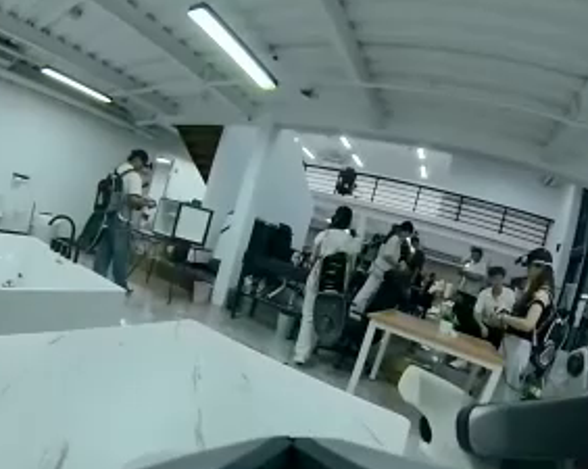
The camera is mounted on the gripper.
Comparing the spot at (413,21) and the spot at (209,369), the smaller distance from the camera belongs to the spot at (209,369).
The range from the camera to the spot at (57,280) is 1.78 m.
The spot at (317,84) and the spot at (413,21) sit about 1.41 m from each other.
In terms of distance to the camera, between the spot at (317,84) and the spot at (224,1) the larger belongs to the spot at (317,84).
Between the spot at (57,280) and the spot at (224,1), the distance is 2.56 m.
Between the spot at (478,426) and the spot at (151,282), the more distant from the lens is the spot at (151,282).
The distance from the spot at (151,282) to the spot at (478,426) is 4.83 m.
